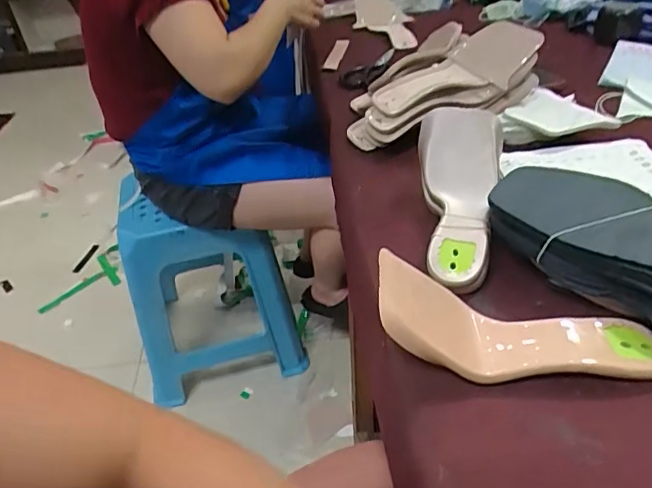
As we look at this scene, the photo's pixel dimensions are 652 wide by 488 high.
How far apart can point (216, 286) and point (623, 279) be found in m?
1.254

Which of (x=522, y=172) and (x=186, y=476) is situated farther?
(x=522, y=172)

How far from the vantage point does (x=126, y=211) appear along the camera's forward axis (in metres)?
1.081

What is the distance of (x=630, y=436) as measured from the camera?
0.375 metres

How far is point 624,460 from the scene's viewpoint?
362 mm

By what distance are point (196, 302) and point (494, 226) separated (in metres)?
1.156

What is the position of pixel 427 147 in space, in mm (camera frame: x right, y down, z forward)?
(118, -112, 605)

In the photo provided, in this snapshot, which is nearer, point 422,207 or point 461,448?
point 461,448

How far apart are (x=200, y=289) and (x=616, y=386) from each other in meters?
1.263

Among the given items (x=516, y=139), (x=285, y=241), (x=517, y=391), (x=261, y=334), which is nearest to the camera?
(x=517, y=391)

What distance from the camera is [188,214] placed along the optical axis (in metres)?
1.007

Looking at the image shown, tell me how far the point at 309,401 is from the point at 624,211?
93.0cm

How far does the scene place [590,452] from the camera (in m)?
0.366

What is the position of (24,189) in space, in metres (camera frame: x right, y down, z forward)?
(-1.171, -0.211, 2.039)

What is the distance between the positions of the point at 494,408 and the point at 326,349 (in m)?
0.970

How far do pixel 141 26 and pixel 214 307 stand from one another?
90.5 cm

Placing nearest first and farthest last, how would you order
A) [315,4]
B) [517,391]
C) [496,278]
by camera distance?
[517,391], [496,278], [315,4]

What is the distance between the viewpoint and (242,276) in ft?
5.262

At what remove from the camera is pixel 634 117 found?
0.749 metres

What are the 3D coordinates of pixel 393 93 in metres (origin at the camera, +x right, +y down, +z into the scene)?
(0.093, -0.207, 0.721)

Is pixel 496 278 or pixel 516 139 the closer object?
pixel 496 278

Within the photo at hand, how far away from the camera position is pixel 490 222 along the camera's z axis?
514mm

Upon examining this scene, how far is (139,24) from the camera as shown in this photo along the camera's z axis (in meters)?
0.752
